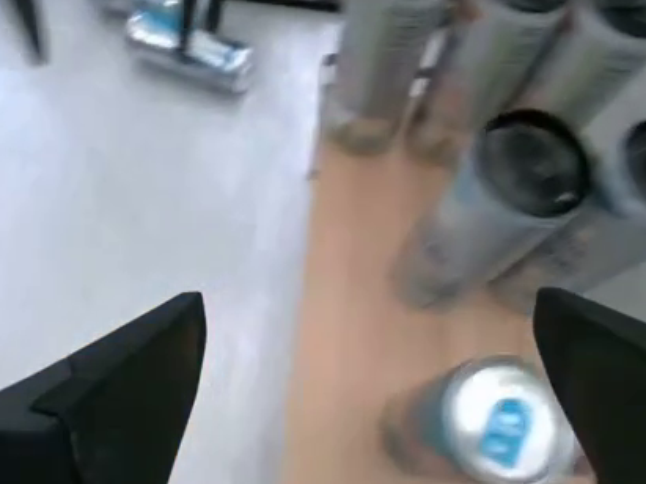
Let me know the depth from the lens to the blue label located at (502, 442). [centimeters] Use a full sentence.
The scene depth at the blue label located at (502, 442) is 22 cm.

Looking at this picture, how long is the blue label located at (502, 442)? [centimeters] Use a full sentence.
The real-world length of the blue label located at (502, 442) comes to approximately 3 cm.

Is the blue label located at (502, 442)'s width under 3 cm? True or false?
true

